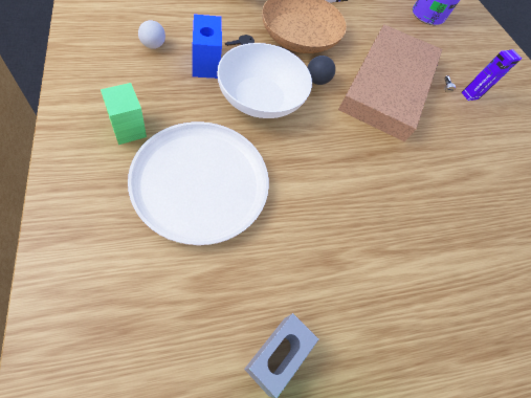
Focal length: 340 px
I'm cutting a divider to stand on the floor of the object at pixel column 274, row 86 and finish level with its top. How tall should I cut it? around 3.8cm
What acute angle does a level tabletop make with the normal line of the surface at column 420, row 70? around 90 deg
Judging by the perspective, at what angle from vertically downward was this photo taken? around 28 deg
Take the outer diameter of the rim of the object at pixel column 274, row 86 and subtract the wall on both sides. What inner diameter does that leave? around 12.6cm
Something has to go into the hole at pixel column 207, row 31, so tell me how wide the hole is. around 2.0cm
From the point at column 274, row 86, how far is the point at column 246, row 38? around 11.5cm
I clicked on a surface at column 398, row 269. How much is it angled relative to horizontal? around 0 deg
